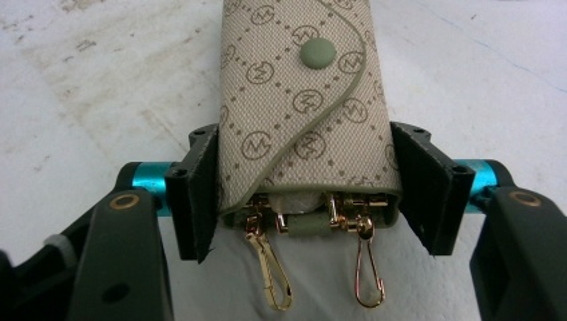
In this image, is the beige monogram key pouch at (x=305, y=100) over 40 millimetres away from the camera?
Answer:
Yep.
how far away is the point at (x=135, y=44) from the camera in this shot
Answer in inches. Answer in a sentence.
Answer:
Relative to the camera, the point at (x=135, y=44) sits at a depth of 5.2 inches.
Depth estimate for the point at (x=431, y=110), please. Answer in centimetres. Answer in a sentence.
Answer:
Looking through the camera, the point at (x=431, y=110) is about 12.0 centimetres away.
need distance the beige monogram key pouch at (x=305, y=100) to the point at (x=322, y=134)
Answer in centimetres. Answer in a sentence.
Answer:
The actual distance between the beige monogram key pouch at (x=305, y=100) and the point at (x=322, y=134) is close to 1.0 centimetres.
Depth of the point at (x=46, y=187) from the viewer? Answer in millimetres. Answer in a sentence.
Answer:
The point at (x=46, y=187) is at a depth of 103 millimetres.
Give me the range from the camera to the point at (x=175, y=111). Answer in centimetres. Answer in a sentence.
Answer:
Along the camera's viewing axis, the point at (x=175, y=111) is 11.6 centimetres out.
